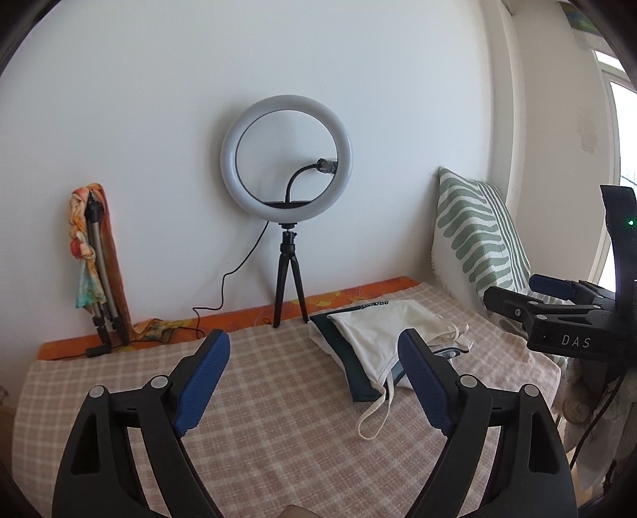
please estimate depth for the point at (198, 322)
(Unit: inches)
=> Somewhere near 18.9 in.
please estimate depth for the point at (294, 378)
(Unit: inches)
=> Somewhere near 15.0 in.
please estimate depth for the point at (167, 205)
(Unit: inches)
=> Somewhere near 15.6 in.
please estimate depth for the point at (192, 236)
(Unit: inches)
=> Somewhere near 17.5 in.
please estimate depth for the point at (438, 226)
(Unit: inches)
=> Somewhere near 29.1 in.
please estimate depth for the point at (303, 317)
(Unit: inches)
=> Somewhere near 21.0 in.
